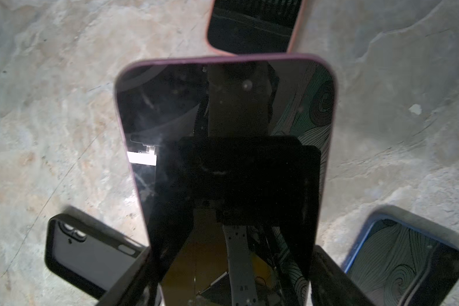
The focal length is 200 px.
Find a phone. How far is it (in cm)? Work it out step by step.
Pixel: (260, 1)
Endpoints: (211, 13), (302, 13)
Apparent size = 302 - 211 = 91 px
Actual size ~ 7.2 cm
Depth = focal length * actual size / apparent size = 200 * 7.2 / 91 = 15.8 cm
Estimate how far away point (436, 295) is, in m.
0.157
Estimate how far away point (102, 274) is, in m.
0.231
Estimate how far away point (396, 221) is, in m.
0.156
